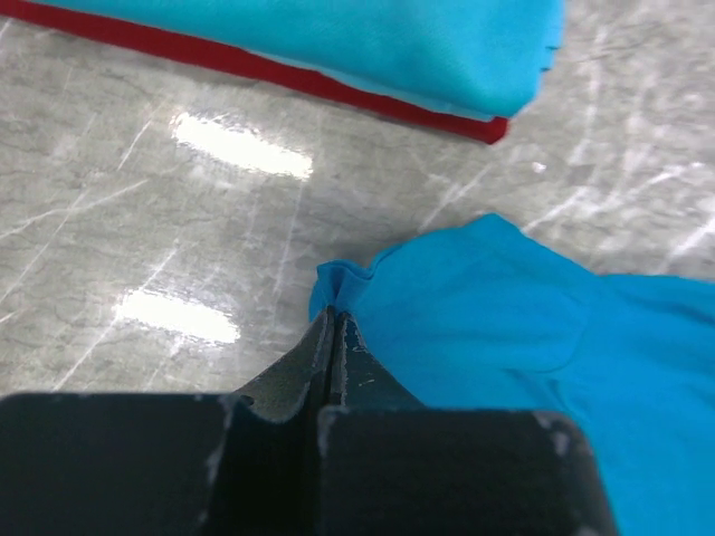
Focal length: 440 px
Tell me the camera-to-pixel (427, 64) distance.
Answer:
18.1 centimetres
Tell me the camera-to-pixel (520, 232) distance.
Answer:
27.2 centimetres
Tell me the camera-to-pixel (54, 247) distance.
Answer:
23.2 centimetres
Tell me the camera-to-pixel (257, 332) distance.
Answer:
26.0 centimetres
